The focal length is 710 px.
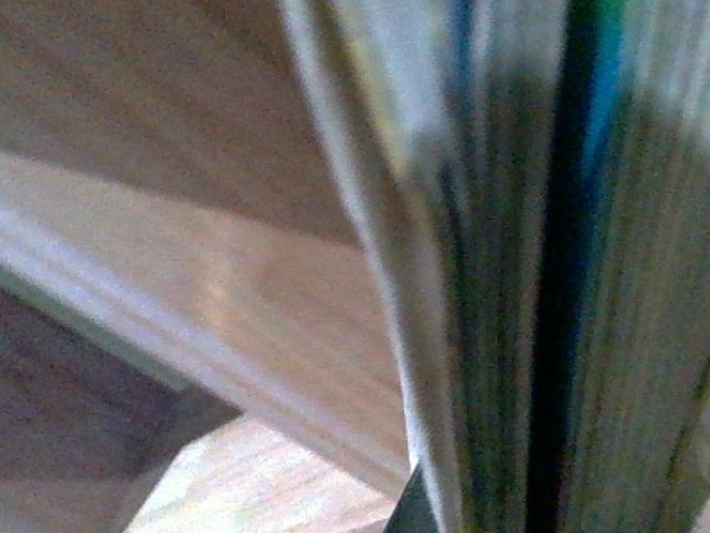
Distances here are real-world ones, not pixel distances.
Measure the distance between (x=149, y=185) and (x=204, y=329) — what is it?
0.075m

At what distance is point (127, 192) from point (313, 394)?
0.130 meters

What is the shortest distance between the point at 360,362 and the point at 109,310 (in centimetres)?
12.9

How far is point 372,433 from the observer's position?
37.1 cm

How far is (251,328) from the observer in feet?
1.153

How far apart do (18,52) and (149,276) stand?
11.6 cm

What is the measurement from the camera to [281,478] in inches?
23.50

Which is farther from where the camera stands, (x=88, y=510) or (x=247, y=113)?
(x=88, y=510)

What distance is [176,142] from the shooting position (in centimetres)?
37.3

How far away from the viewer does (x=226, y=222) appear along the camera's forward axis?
370 millimetres

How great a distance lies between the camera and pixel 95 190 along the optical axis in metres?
0.333

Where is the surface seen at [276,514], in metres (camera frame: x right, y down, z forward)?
(-0.062, 0.196, 0.563)

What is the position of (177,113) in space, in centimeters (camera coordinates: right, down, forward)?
(-9.1, -7.9, 38.2)

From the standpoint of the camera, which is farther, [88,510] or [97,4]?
[88,510]

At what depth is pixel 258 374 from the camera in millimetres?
346

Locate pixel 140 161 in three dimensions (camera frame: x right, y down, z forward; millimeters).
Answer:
(-102, -50, 354)

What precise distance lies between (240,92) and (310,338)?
0.151 metres

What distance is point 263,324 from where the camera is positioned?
0.357 m

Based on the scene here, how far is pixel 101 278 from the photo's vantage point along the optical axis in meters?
0.321

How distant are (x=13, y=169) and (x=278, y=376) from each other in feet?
0.479
